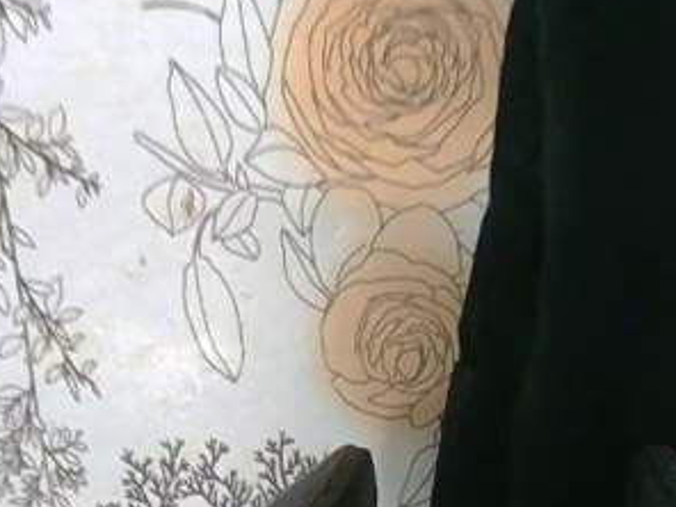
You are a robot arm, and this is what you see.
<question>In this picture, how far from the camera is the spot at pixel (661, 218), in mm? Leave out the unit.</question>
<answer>145</answer>
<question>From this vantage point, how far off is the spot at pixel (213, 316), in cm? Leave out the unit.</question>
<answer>16.4</answer>
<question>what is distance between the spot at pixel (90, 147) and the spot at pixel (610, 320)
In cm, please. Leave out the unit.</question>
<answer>8.6</answer>
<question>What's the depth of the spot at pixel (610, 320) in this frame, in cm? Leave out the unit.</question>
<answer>14.7</answer>
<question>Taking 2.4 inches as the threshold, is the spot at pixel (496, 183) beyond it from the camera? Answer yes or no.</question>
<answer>yes</answer>
